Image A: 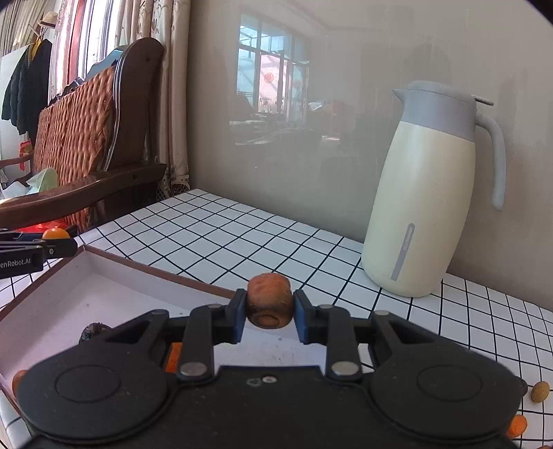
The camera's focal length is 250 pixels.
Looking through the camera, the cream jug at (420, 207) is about 0.256 m away.
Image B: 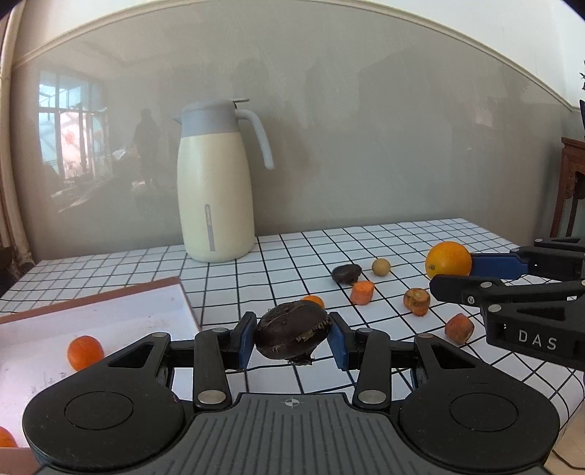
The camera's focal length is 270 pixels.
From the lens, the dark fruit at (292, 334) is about 0.122 m away.
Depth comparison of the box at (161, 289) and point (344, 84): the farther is point (344, 84).
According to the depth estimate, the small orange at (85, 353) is 0.199 m from the camera.
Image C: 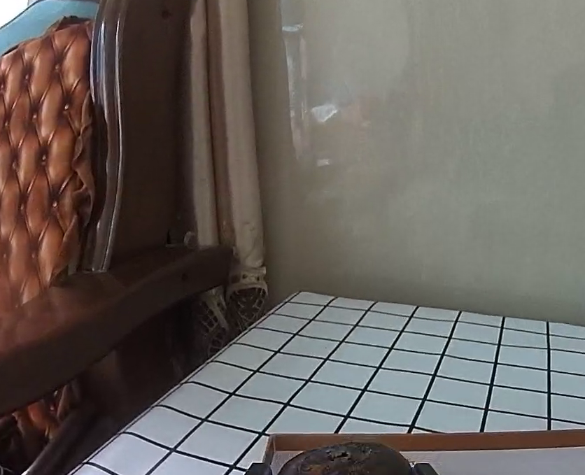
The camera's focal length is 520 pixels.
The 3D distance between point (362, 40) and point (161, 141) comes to 0.247 m.
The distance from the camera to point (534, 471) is 0.237 m.
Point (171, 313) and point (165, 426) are 0.201 m apart.
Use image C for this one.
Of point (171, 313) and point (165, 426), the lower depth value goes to point (165, 426).
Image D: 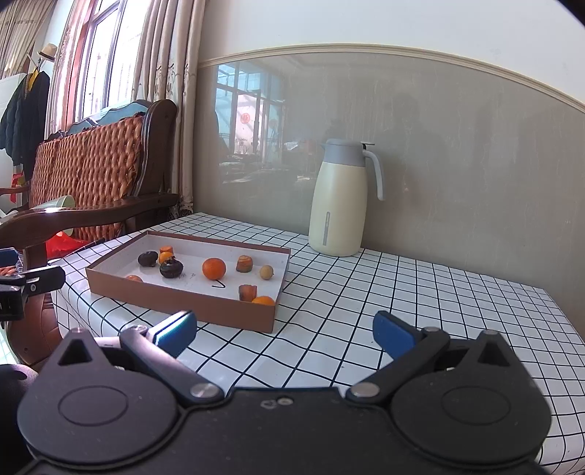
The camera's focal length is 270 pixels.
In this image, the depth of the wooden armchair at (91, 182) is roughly 0.881 m.
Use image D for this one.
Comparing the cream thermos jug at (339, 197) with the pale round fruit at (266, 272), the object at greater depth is the cream thermos jug.
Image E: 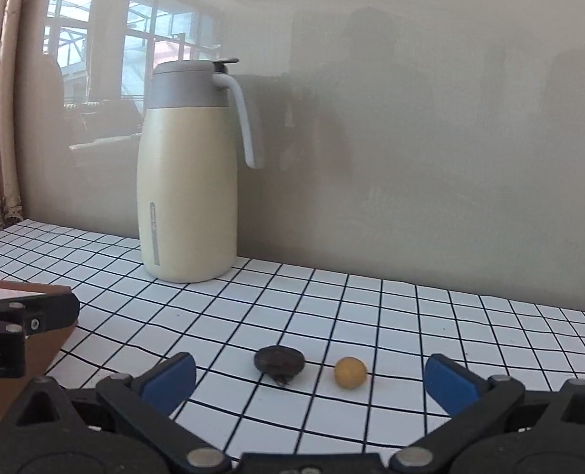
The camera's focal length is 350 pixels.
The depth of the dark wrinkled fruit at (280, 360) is 0.275 m.
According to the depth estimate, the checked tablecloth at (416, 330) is 0.362 m from the camera.
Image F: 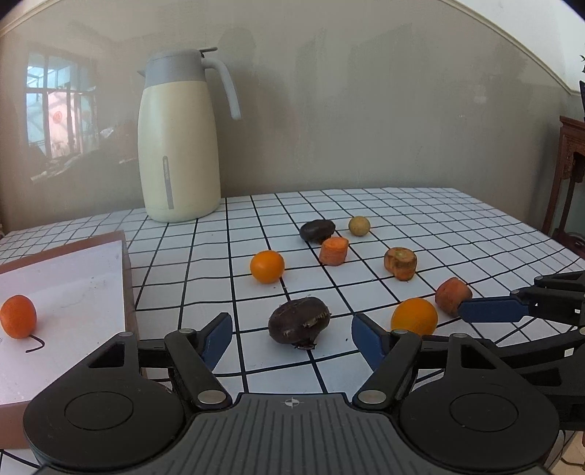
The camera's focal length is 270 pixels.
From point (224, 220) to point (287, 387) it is 0.298 m.
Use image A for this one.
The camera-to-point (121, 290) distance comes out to 0.278 m.
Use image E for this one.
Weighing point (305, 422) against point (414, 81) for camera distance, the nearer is point (305, 422).
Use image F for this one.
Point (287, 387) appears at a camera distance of 0.156 m.
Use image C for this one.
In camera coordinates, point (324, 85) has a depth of 0.593 m.
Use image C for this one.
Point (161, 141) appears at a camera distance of 0.561 m.
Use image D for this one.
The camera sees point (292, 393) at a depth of 0.056 m.
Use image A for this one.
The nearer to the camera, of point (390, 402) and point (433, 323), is point (390, 402).
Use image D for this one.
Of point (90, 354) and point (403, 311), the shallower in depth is point (90, 354).
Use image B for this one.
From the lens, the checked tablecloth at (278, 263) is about 0.454 m away.
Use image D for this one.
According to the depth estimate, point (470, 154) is 0.547 m from the camera.
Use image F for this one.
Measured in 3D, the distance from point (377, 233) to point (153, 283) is 0.284 m.
